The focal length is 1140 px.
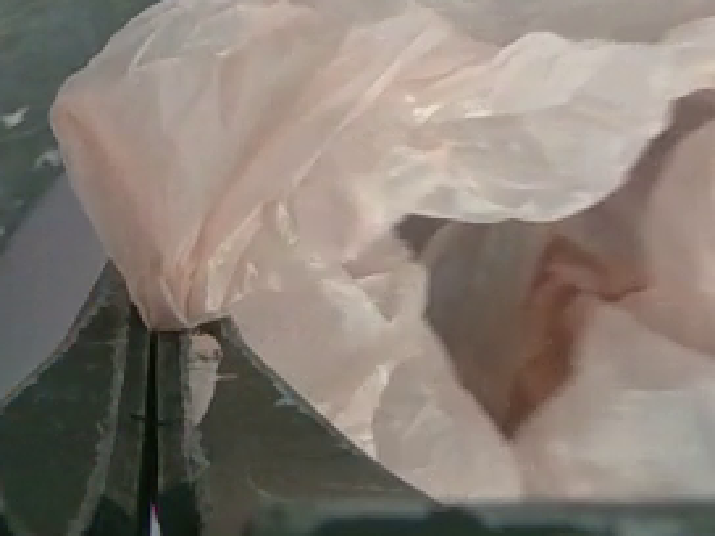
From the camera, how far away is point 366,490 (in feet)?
0.259

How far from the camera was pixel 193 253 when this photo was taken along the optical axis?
0.125m

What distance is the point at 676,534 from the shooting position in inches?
1.40

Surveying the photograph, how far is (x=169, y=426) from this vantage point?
9.3cm

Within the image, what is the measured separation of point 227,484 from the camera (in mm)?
78

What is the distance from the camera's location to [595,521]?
36 mm

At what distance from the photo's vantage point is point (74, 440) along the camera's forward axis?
8.6 cm

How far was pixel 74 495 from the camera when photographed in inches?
2.97
